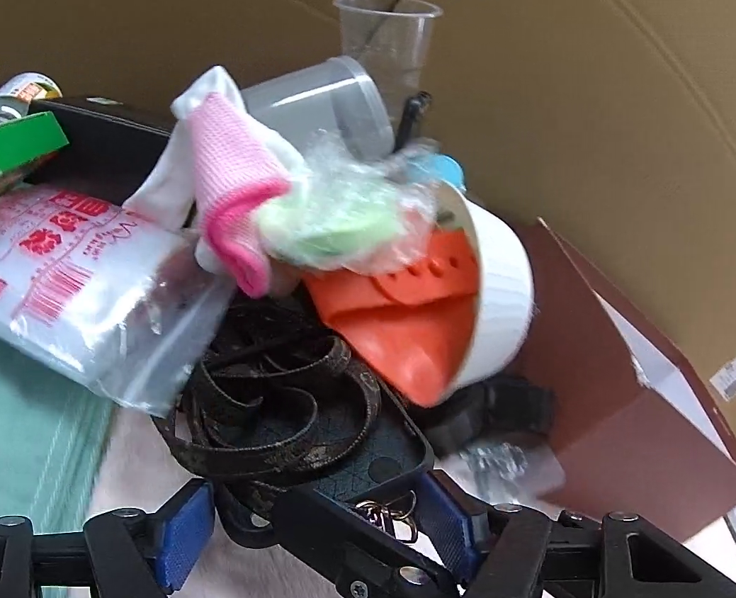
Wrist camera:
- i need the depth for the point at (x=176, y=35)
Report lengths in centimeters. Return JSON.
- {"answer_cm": 32.4}
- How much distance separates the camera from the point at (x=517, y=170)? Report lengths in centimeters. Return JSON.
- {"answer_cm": 41.1}
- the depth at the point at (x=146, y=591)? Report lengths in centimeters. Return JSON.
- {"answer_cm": 6.4}
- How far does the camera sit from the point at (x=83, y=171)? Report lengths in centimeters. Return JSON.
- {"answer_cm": 23.2}
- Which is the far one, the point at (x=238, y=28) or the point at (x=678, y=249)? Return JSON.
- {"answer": "point at (x=678, y=249)"}
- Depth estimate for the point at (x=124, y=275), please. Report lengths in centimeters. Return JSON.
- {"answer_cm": 17.6}
